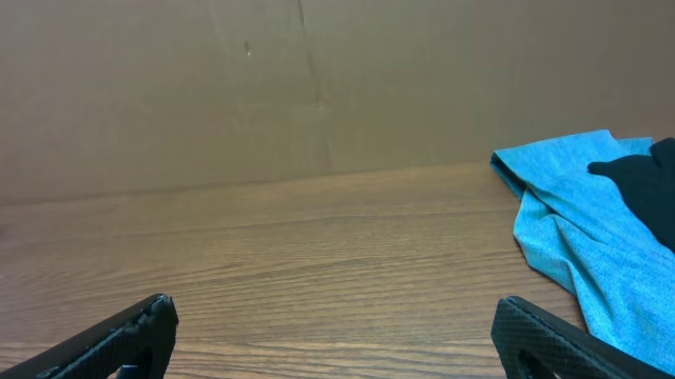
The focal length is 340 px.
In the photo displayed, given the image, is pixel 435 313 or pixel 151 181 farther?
pixel 151 181

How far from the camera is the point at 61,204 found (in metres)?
0.74

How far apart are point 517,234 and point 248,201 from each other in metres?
0.42

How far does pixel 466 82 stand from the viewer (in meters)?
0.55

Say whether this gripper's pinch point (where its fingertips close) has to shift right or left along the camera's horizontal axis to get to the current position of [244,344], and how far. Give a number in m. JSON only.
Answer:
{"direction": "left", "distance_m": 0.085}

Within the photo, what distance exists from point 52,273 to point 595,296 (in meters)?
0.66

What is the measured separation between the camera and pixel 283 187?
633mm

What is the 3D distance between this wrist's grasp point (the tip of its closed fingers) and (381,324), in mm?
243

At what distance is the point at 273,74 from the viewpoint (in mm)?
573

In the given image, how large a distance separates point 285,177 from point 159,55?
0.30m

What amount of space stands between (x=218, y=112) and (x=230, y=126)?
32 millimetres

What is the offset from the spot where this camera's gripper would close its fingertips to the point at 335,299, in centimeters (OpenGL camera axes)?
(0.2, -8.1, -25.9)

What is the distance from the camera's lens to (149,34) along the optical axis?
0.56 meters

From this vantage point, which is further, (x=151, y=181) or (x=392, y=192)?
(x=151, y=181)

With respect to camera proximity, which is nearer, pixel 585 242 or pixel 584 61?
pixel 585 242

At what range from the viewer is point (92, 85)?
2.021ft

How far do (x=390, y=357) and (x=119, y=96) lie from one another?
63.5cm

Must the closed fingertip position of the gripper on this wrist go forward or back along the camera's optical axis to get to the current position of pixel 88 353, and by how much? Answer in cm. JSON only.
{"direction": "back", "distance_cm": 3.2}

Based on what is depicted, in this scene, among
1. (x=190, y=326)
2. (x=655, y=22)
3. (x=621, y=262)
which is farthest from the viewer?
(x=655, y=22)

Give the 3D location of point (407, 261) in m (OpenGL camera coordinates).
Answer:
(0.083, -0.084, -0.390)

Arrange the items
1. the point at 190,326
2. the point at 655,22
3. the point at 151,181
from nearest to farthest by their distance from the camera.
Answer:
the point at 190,326
the point at 655,22
the point at 151,181

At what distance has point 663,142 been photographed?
468 mm

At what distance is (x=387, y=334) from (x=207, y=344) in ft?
0.56

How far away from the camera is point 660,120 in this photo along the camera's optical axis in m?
0.55

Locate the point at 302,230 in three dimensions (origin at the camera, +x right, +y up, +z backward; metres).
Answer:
(-0.046, -0.060, -0.488)

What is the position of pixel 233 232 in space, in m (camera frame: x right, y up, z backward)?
(-0.151, -0.066, -0.512)

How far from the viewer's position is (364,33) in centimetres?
52.9
